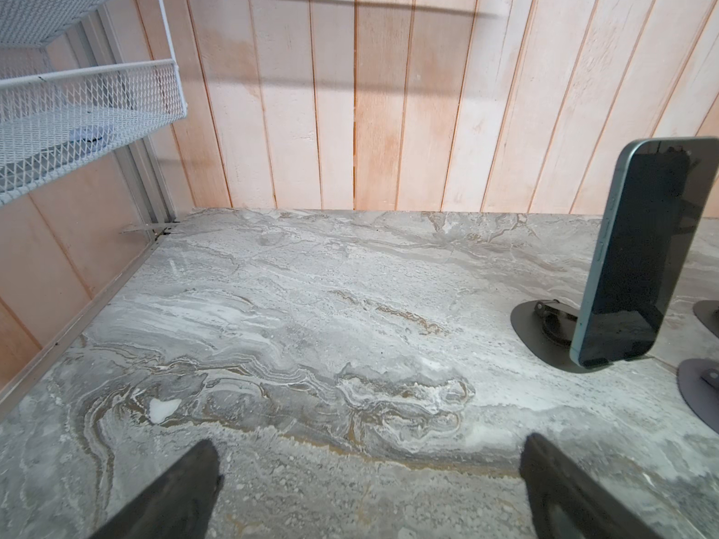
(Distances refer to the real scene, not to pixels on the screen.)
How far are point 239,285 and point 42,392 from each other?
0.525 ft

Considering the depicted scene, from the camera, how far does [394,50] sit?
38.5 cm

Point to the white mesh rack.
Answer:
(57, 103)

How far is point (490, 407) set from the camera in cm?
22.3

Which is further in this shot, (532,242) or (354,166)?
(354,166)

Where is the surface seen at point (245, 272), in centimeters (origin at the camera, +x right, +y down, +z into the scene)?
(-12.5, 0.3, 34.5)

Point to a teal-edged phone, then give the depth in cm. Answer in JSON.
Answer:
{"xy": [638, 251], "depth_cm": 19.5}

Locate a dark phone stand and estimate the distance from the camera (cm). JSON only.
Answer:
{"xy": [543, 322], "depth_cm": 28.5}

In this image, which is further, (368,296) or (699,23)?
(699,23)

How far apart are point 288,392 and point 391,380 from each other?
7.9 cm

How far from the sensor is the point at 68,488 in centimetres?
18.3

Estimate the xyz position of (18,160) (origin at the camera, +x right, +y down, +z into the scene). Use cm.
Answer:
(-20.8, -6.2, 19.6)

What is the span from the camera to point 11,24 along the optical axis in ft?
0.812

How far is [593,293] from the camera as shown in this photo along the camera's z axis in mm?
201

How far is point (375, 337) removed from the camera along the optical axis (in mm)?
274

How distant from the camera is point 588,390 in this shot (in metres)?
0.234

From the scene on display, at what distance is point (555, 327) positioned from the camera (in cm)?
27.6

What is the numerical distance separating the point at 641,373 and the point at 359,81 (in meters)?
0.416

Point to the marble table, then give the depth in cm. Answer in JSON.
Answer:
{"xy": [294, 303], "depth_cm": 30.7}

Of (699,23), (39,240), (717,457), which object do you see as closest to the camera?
(717,457)

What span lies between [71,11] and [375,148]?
0.317 meters
